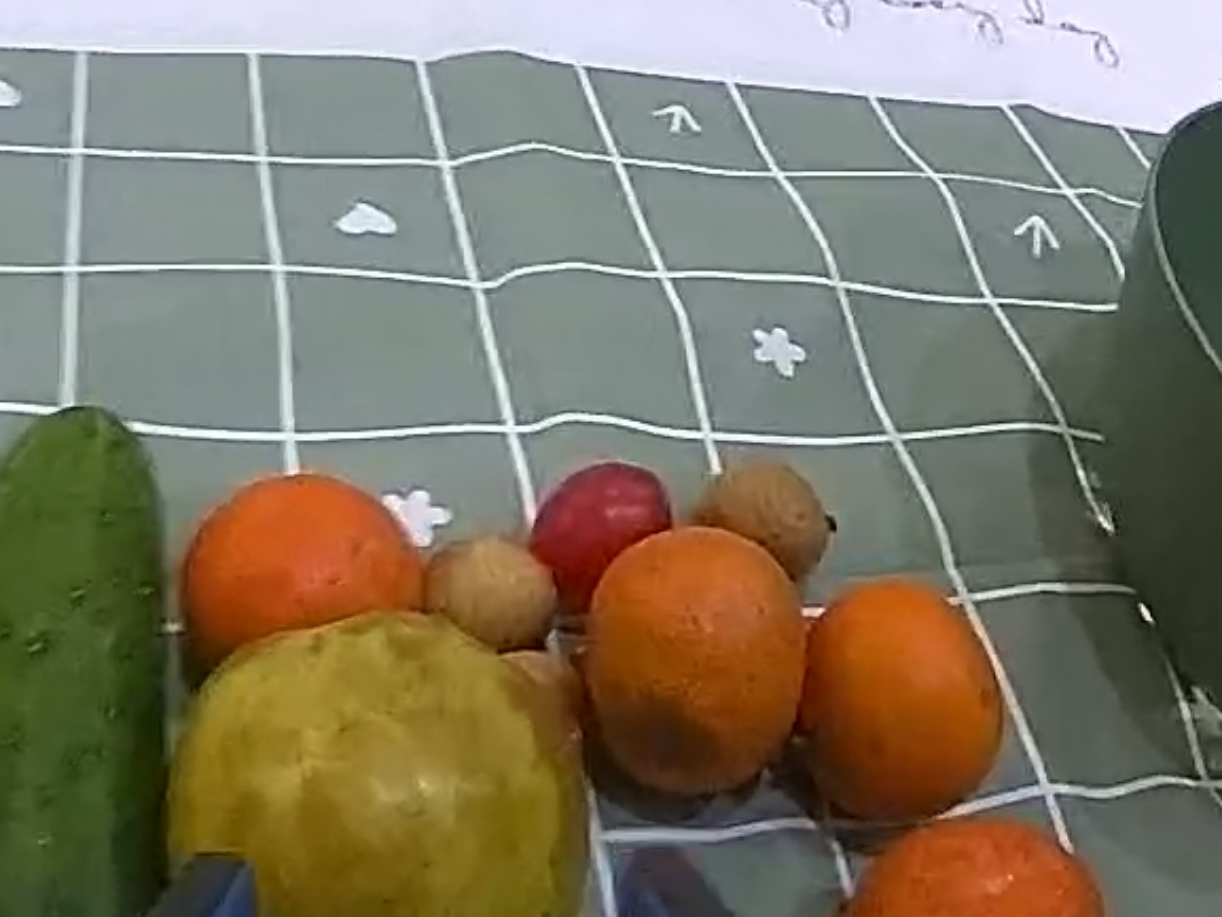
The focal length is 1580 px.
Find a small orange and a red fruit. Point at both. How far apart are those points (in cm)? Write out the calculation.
Small orange: pixel (907, 706), depth ≈ 26.6 cm
Red fruit: pixel (600, 505), depth ≈ 30.1 cm
Gap across the image ≈ 6.2 cm
Depth gap = 30.1 - 26.6 = 3.5 cm
Total distance = sqrt(gap across the image^2 + depth gap^2) = sqrt(6.2^2 + 3.5^2) = 7.1 cm
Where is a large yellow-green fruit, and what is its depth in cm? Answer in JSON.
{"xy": [401, 801], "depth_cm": 21.5}
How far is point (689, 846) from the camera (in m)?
0.281
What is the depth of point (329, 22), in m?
0.445
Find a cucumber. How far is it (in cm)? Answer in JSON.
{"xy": [60, 716], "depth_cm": 24.1}
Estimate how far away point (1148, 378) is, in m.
0.293
